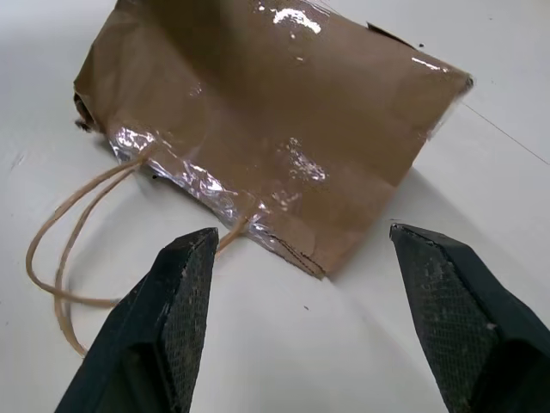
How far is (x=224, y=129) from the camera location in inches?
8.21

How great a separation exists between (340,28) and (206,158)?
10.5cm

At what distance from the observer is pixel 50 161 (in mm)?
230

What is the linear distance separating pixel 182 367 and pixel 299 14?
7.24 inches

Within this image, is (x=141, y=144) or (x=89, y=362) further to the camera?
(x=141, y=144)

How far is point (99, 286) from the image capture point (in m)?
0.18

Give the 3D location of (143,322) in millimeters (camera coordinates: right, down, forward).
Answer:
(-23, 21, 62)

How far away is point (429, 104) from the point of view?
167 mm

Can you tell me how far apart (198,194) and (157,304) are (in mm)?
147

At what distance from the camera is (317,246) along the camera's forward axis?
0.20 m

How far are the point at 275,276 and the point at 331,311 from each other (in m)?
0.04

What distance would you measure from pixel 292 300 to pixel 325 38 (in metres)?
0.14

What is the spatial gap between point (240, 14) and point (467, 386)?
0.20m

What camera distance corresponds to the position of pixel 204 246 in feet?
0.30

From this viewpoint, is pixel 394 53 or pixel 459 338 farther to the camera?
pixel 394 53

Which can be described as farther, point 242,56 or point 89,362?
point 242,56

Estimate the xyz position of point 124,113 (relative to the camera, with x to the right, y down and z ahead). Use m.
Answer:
(-0.093, -0.060, 0.215)

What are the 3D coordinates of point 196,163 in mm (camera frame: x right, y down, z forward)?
(-46, -26, 211)

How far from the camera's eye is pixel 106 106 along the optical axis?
21.3cm

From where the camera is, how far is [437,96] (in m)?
0.17

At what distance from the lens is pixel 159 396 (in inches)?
2.50
